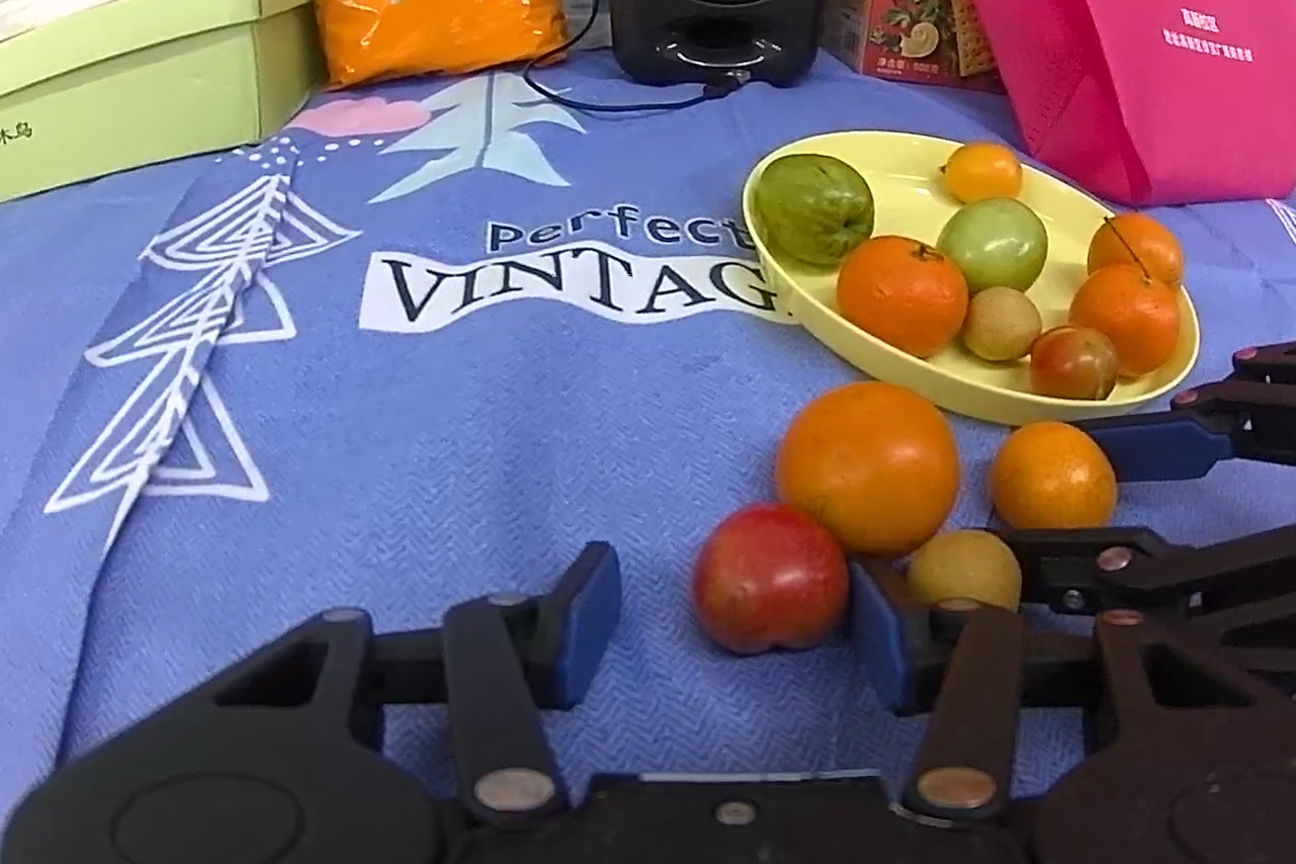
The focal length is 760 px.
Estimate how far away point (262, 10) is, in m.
0.278
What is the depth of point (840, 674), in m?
0.146
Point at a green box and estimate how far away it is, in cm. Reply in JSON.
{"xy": [206, 63], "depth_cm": 27.8}
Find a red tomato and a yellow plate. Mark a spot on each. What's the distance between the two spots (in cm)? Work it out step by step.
Red tomato: at (768, 575), depth ≈ 14.0 cm
Yellow plate: at (897, 168), depth ≈ 33.6 cm
Difference in the image plane ≈ 15.5 cm
Depth difference = 33.6 - 14.0 = 19.6 cm
Straight-line distance = √(difference in the image plane² + depth difference²) = √(15.5² + 19.6²) = 25.0 cm
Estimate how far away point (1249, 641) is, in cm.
9.6
